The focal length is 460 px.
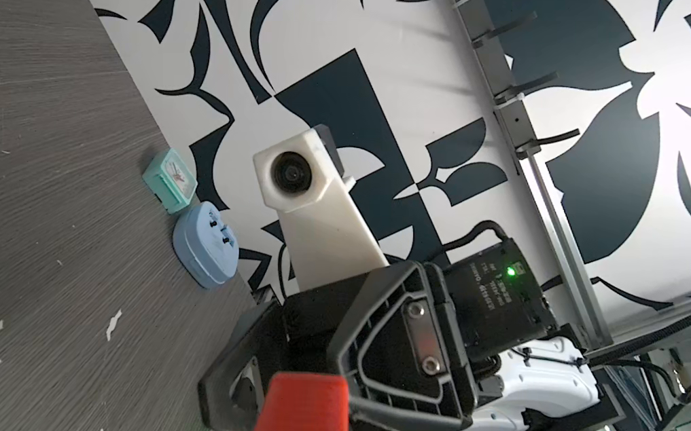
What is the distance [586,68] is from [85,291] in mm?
659

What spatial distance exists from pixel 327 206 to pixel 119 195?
0.349 metres

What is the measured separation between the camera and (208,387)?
0.153 metres

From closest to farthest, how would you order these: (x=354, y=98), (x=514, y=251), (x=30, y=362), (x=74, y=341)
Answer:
(x=514, y=251)
(x=30, y=362)
(x=74, y=341)
(x=354, y=98)

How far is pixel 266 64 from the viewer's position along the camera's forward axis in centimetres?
66.4

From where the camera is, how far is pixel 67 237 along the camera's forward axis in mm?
384

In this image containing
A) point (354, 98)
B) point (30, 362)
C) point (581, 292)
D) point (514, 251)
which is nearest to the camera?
point (514, 251)

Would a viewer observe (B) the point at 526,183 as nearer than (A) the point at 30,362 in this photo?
No

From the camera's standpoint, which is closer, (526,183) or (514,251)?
(514,251)

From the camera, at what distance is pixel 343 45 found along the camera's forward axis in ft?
2.149

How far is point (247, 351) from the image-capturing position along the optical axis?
18.5cm

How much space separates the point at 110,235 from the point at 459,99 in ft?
1.617

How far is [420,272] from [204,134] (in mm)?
567

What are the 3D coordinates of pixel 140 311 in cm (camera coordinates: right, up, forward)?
(-20.9, -9.0, 43.7)

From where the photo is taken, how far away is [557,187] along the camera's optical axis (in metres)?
0.698

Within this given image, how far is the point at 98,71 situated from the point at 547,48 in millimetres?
585

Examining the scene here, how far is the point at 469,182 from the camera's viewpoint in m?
0.707

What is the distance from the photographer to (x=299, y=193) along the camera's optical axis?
0.223 meters

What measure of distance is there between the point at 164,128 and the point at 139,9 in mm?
166

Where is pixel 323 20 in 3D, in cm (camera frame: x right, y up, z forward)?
(-3.6, 25.9, 64.5)

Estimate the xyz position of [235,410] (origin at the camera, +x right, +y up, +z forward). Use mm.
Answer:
(-41, -66, 162)

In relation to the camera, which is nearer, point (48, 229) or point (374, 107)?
point (48, 229)

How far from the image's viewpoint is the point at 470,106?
67.6 centimetres
